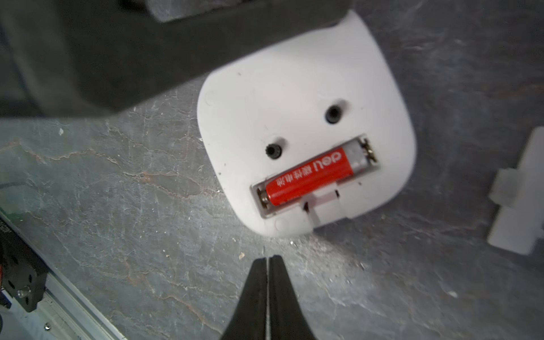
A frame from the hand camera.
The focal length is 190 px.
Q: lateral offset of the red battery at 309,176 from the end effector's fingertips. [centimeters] My estimate is 1.9 centimeters to the right.
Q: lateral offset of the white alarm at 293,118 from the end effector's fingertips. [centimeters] My estimate is 1.1 centimeters to the right.
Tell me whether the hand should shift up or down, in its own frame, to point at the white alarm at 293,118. Go up.
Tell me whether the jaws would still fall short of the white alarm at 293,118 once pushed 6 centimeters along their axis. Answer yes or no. No
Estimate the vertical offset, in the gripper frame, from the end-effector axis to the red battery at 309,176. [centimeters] Move 4.4 centimeters up.
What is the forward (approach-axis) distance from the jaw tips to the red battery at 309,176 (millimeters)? Approx. 15 millimeters.
